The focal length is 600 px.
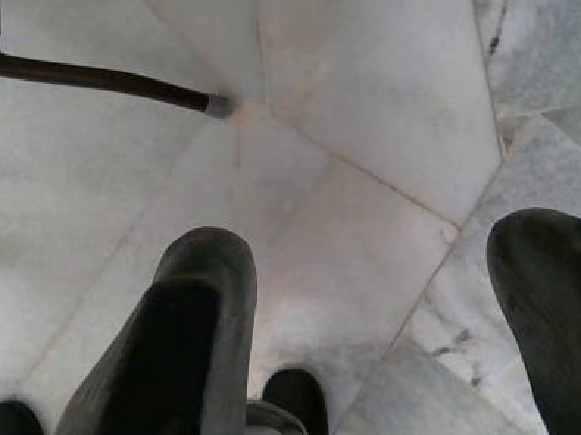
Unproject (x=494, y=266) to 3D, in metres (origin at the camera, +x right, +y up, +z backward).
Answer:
(0.034, -0.008, -0.096)

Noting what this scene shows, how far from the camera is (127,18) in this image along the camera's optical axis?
0.73 m

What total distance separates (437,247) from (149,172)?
1.117ft

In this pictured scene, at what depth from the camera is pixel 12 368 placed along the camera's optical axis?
0.66 m

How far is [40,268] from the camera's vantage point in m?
0.68

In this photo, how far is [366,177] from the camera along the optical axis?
2.209 ft

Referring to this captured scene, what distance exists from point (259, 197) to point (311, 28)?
0.699 feet

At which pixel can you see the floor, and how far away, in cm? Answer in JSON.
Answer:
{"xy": [328, 80], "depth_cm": 69.8}

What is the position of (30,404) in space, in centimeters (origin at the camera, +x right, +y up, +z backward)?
(-28.9, -20.9, -65.5)

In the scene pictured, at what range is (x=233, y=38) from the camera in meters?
0.71

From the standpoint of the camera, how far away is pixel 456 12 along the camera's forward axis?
70.4cm

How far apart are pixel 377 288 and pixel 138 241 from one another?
0.28m

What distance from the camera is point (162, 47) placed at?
719mm

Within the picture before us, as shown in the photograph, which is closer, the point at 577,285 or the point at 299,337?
the point at 577,285

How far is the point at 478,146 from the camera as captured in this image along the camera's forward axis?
67.2cm

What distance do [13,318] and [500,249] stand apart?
2.247ft

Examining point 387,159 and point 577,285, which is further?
point 387,159

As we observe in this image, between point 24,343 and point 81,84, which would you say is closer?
point 81,84
